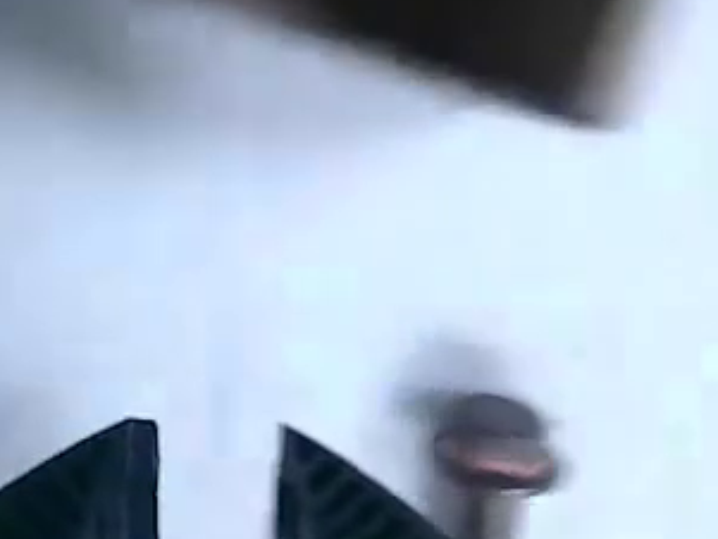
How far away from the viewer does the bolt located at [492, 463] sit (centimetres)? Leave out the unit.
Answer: 16.3
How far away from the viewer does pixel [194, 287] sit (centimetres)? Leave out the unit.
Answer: 16.6
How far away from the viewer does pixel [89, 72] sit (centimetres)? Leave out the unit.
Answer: 15.8
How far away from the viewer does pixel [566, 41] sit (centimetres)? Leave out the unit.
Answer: 11.5
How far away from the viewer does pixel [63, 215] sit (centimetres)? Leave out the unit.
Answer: 16.2
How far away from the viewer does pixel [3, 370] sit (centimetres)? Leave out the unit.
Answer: 16.6
